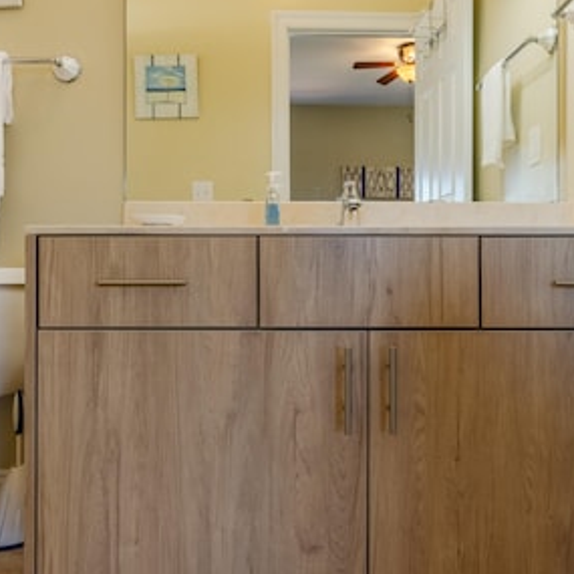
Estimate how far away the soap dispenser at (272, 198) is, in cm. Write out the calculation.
Opposite edges: (272, 171), (272, 226)
Real size ≈ 14.7 cm
Size in pixels = 226 - 171 = 55 px
Focal length ≈ 550 px
Depth = focal length · real size / size in pixels = 550 · 14.7 / 55 = 147.0 cm
